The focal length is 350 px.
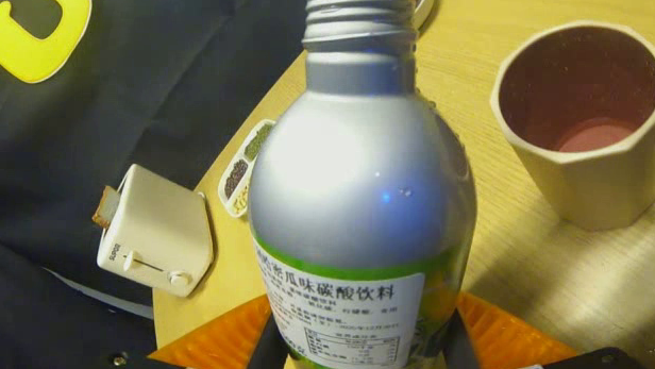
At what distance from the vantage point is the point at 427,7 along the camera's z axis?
37.4cm

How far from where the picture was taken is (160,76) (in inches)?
23.98

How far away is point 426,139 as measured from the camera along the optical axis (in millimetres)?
78

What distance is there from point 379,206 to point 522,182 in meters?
0.174

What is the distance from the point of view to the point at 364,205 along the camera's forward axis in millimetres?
73

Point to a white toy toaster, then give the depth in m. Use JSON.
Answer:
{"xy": [156, 231], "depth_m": 0.392}

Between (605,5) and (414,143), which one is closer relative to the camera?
(414,143)

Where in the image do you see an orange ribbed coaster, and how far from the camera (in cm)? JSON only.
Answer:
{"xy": [515, 339], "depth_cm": 9.3}

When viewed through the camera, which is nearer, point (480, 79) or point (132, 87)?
point (480, 79)

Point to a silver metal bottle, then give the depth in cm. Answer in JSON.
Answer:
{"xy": [359, 186], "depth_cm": 7.4}

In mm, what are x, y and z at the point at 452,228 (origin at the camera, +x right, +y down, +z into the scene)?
(30, 12, 79)

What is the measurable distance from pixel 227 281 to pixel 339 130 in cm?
38.5

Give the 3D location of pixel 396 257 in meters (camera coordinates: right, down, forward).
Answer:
(0.015, 0.019, 0.076)

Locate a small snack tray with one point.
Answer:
(242, 171)

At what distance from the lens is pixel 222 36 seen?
0.617 m

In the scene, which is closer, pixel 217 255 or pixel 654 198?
pixel 654 198

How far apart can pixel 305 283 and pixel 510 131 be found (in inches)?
3.91

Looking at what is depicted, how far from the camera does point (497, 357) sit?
0.086 m

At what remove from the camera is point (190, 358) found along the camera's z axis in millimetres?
92

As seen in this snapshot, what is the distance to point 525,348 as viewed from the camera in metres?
0.087

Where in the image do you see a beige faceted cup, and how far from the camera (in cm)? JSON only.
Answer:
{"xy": [589, 127], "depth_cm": 15.6}

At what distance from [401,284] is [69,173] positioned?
2.609 ft
